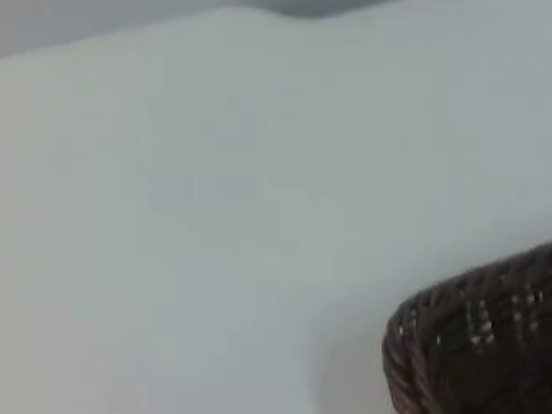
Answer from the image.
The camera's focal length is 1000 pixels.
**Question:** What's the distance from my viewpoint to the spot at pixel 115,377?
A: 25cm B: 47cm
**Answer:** B

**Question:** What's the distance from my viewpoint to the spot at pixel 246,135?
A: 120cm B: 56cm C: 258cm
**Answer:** B

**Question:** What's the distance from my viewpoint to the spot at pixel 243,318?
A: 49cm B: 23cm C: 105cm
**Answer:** A

